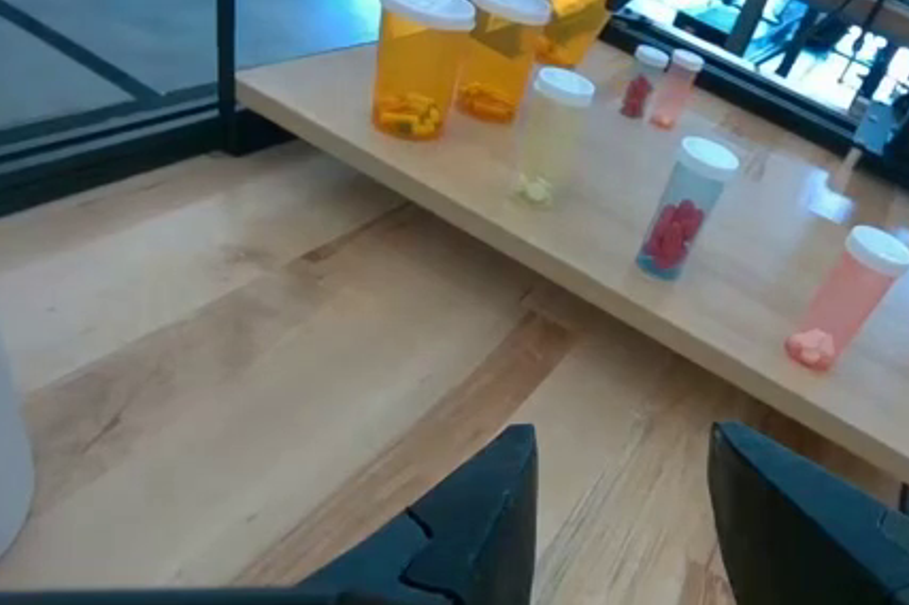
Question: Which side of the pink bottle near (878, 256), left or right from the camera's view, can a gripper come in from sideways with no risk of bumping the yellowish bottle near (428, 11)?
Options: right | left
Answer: right

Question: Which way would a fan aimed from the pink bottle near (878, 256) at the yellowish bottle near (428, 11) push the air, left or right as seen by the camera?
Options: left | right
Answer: left

